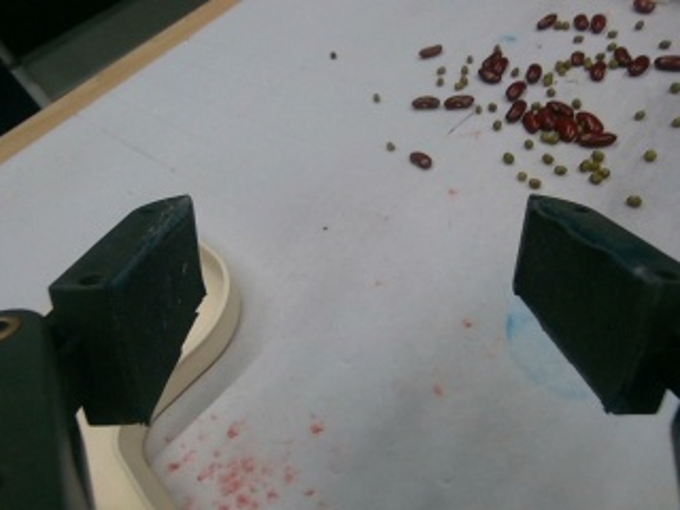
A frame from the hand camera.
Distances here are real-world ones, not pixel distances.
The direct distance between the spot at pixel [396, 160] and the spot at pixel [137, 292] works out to 19 centimeters.
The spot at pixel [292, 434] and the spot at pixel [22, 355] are 12 centimeters apart.
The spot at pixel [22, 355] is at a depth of 6 centimeters.
